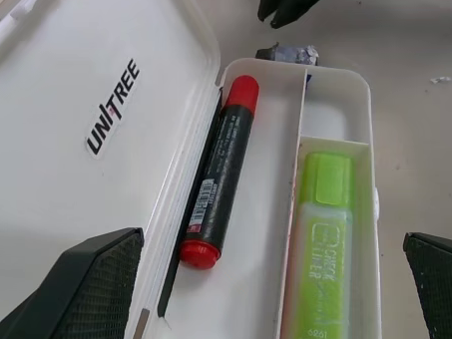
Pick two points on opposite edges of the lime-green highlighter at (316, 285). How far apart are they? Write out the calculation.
Real size ≈ 2.7 cm
Endpoints: (287, 282), (351, 289)
Size in the image = √((351 - 287)² + (289 - 282)²) = 64 px
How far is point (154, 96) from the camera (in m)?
0.185
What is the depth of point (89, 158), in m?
0.146
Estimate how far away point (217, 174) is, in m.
0.181
